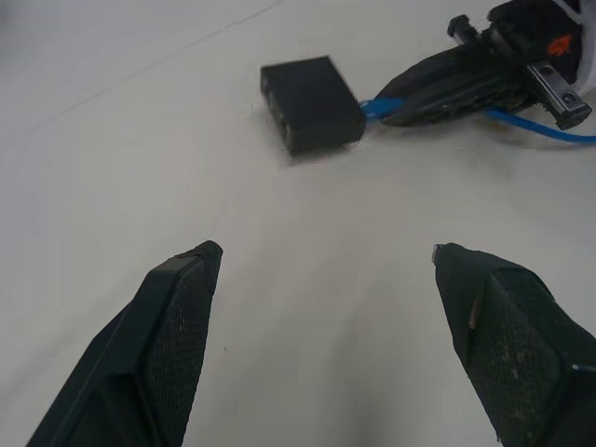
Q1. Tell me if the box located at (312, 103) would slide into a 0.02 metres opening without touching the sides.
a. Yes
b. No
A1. b

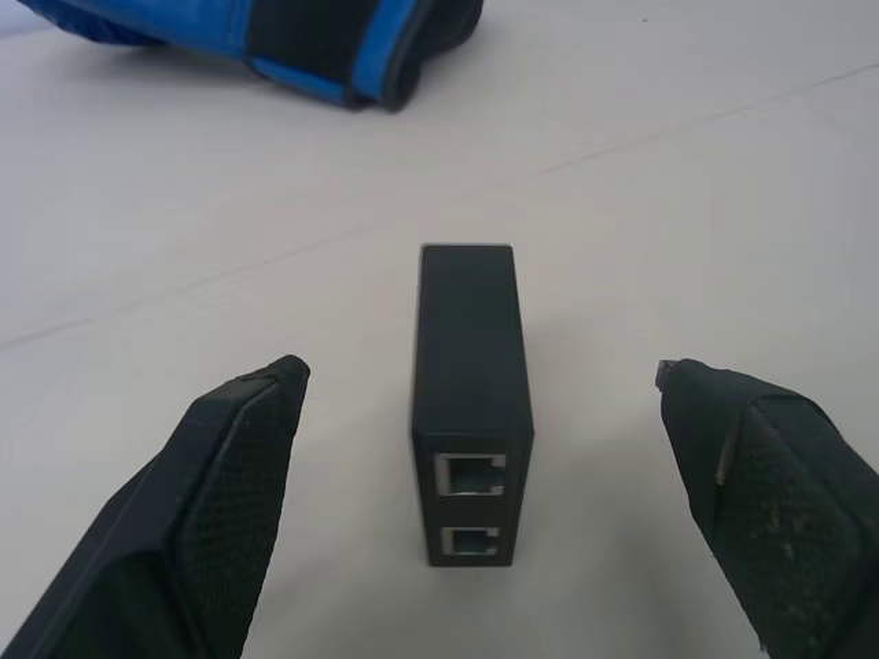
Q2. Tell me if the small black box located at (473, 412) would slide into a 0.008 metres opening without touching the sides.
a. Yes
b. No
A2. b

